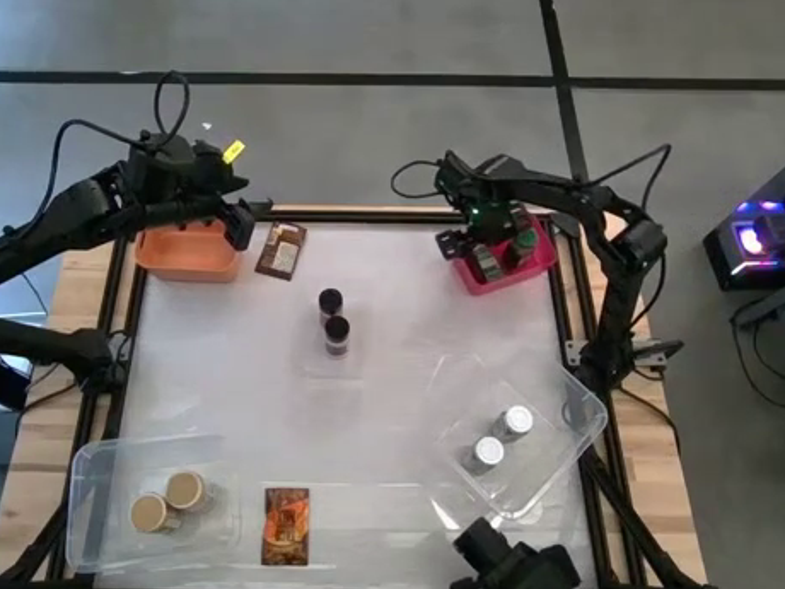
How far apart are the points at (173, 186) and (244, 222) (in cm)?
10.3
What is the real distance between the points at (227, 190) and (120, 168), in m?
0.19
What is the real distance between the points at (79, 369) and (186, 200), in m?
0.38
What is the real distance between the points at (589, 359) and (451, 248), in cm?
31.2
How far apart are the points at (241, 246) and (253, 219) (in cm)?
4.3
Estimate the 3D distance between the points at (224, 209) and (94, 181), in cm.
17.4
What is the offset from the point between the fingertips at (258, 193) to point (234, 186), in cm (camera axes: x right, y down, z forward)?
-3.7, -1.1, 0.0
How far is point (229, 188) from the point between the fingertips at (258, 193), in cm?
4.5
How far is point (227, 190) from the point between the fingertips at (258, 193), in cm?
4.8
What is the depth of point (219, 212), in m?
0.77
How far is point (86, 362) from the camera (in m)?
0.90
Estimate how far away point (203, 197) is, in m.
0.73
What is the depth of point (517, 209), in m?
1.04
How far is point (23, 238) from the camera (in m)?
0.65
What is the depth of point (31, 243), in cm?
64.6
